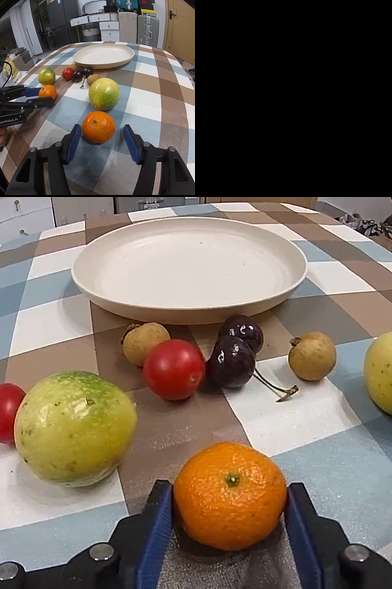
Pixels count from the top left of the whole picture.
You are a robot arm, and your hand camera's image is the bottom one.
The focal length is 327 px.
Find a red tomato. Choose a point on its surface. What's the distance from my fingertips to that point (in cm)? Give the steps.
Where the fingertips would meet: pixel (228, 490), depth ≈ 13.1 cm
Red tomato: pixel (173, 368), depth ≈ 15.5 cm
Ahead = object depth − fingertip depth = 15.5 − 13.1 = 2.4 cm
Right of the fingertips ≈ -2.6 cm
Down from the fingertips ≈ -5.3 cm
Straight-line distance = √(ahead² + right² + down²) = √(2.4² + (-2.6)² + (-5.3)²) = 6.4 cm
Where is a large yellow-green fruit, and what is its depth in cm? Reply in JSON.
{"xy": [74, 435], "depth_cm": 10.7}
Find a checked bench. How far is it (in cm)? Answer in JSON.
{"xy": [344, 444], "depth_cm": 16.2}
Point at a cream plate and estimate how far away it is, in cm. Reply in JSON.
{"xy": [189, 269], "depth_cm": 27.1}
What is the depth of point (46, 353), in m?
0.194
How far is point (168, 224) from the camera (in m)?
0.306
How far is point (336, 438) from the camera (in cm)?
16.4
